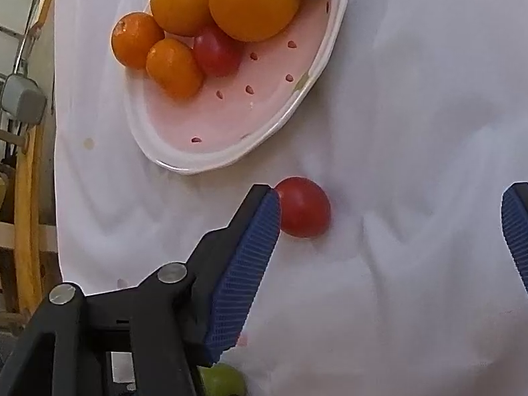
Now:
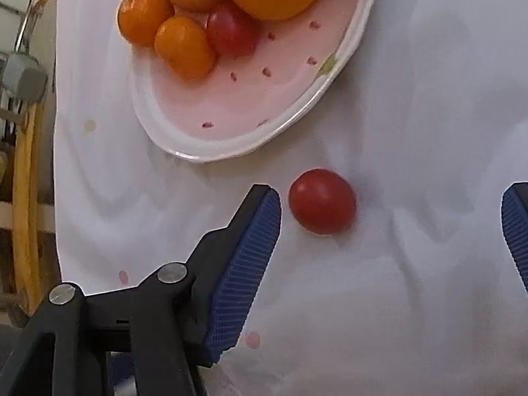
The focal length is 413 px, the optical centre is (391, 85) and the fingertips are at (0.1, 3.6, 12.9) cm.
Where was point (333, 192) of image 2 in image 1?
[309, 199]
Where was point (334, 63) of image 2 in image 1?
[307, 80]
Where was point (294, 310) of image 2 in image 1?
[276, 311]
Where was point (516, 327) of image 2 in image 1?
[473, 324]
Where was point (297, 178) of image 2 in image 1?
[276, 186]
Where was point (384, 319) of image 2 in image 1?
[358, 318]
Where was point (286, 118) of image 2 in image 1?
[264, 131]
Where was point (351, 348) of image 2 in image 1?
[329, 345]
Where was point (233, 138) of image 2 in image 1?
[219, 151]
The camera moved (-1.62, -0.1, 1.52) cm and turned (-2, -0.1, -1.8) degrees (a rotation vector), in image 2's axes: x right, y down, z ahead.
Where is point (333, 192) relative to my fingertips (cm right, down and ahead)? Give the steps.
Match in image 1: (309, 199)
Lens distortion: too large to triangulate
Depth ~ 18.4 cm
Right of the camera = (x - centre x) * depth / focal length = (333 - 391) * 18.4 / 413 = -2.6 cm
Down from the camera = (y - centre y) * depth / focal length = (192 - 85) * 18.4 / 413 = 4.8 cm
Offset = (right, down, depth) - fingertips = (-2.6, 4.8, 18.4) - (0.1, 3.6, 12.9) = (-2.7, 1.2, 5.5) cm
Between the fingers? no
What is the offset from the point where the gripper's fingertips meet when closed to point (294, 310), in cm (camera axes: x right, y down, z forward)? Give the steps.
Match in image 1: (276, 311)
Lens distortion: too large to triangulate
Depth ~ 18.0 cm
Right of the camera ~ -4.9 cm
Down from the camera ~ 11.2 cm
Offset = (right, down, depth) - fingertips = (-4.9, 11.2, 18.0) - (0.1, 3.6, 12.9) = (-5.0, 7.6, 5.1) cm
Between the fingers? no
